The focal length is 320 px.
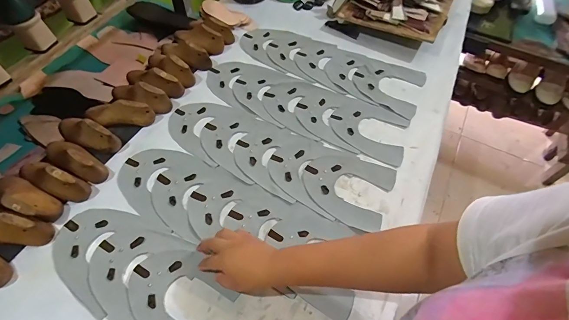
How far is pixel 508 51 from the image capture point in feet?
3.696

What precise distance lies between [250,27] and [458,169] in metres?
1.243

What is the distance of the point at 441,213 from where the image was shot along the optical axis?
1.439 meters

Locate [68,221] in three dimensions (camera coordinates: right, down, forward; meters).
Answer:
(-0.367, 0.104, 0.547)

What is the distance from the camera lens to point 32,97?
873 mm

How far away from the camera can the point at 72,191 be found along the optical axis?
1.812 feet

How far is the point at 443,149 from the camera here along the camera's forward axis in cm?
164.1

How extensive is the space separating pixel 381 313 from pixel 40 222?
1.833 feet

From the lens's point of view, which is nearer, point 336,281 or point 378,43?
point 336,281

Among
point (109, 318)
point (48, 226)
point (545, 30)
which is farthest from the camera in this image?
point (545, 30)

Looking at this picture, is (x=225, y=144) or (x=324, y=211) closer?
(x=324, y=211)

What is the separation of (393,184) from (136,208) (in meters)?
0.473

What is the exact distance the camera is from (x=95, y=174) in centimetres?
57.7

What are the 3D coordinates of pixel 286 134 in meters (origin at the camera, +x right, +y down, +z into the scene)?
(0.003, -0.054, 0.678)

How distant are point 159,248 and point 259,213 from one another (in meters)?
0.175

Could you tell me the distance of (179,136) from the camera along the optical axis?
66.2 centimetres

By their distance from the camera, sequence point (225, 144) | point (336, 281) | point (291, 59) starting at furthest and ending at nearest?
point (291, 59) → point (225, 144) → point (336, 281)

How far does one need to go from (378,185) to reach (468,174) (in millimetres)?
1154

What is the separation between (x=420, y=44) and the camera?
831mm

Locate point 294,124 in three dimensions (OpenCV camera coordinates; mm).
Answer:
(21, -76, 691)

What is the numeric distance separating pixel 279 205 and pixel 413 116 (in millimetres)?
362

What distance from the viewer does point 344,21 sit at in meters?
0.864

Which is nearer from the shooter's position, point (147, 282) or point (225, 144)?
point (147, 282)
